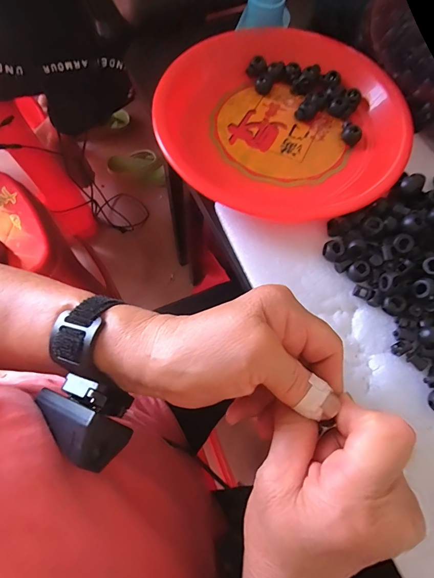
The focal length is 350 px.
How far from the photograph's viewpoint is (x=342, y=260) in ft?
0.924

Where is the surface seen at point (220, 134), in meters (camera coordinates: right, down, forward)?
(0.004, -0.147, 0.330)

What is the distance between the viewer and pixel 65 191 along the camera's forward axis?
2.924 feet

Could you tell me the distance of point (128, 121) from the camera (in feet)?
4.004

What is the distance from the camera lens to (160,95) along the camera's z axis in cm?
31.9

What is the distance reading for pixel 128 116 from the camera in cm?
120.7

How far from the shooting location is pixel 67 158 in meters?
0.829

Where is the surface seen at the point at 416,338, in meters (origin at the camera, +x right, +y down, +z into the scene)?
(0.153, 0.038, 0.265)

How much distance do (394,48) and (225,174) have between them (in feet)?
0.669

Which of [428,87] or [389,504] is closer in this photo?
[389,504]

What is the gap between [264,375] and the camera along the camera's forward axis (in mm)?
180

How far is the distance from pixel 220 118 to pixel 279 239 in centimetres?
14.1

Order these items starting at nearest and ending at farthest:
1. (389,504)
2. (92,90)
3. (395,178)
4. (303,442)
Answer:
(389,504) → (303,442) → (395,178) → (92,90)

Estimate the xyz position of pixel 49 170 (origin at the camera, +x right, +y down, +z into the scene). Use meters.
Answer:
(-0.400, -0.284, 0.827)

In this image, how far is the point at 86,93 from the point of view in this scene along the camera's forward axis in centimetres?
69.9

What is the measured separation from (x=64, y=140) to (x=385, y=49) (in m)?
0.682

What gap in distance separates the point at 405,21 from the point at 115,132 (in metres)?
1.098

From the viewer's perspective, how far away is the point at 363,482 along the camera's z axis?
5.90 inches

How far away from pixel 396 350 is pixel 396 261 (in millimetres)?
71

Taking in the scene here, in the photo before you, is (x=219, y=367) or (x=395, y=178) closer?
(x=219, y=367)

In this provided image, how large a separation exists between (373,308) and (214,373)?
0.166 metres

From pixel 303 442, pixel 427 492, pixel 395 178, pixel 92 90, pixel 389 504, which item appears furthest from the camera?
pixel 92 90

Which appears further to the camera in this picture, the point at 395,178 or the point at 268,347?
the point at 395,178
